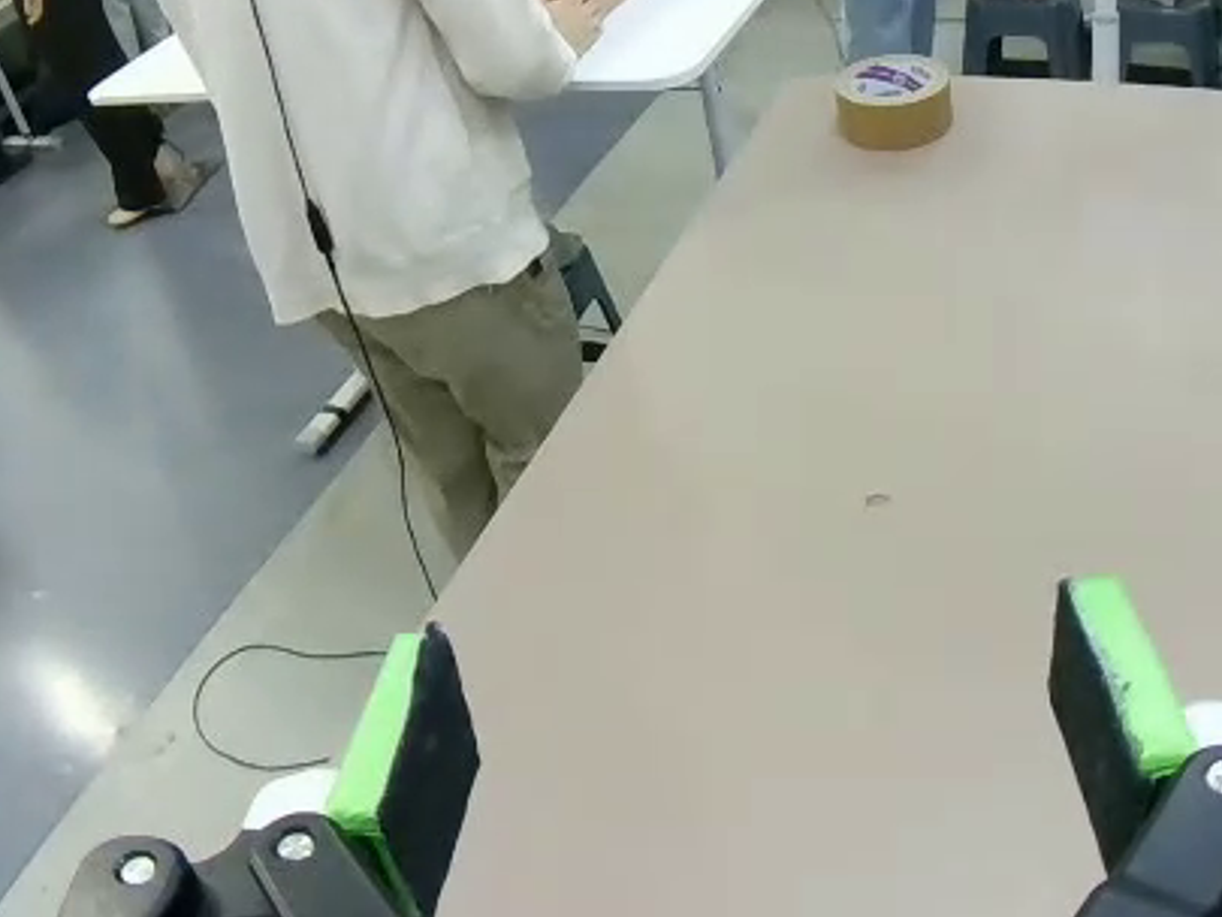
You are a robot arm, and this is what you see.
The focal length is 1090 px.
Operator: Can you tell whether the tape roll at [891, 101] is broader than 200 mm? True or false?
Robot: False
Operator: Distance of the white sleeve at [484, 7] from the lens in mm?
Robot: Looks like 953 mm.
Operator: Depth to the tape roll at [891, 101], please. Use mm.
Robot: 967 mm, roughly.
